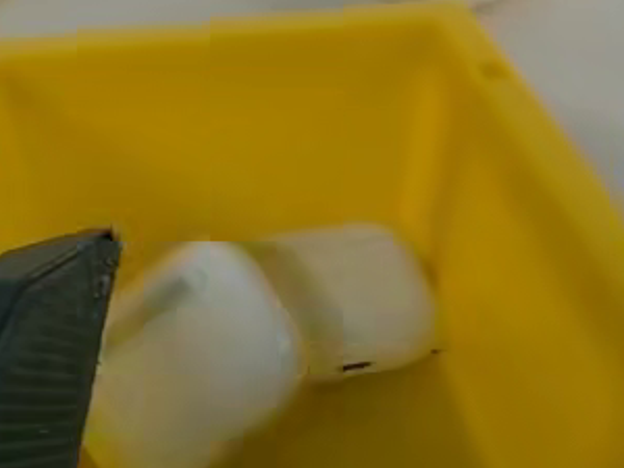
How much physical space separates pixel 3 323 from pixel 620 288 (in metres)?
0.105

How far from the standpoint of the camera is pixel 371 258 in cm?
21.2

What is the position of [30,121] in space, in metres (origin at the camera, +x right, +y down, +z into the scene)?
(-0.066, -0.026, 0.193)

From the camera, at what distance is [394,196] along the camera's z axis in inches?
8.98

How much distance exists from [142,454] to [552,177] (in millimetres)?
103

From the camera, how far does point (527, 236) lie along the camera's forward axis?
0.170 meters

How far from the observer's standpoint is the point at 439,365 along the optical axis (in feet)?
0.703

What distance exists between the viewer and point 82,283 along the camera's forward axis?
0.294ft

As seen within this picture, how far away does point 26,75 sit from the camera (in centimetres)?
18.7

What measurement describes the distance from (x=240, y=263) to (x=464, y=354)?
61mm

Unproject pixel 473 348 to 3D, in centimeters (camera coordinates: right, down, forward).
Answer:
(4.0, 2.8, 20.0)

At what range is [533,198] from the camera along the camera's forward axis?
0.166m

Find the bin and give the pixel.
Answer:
(552, 335)

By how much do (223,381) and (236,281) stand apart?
24 millimetres

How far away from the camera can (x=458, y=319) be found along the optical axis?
0.207 m
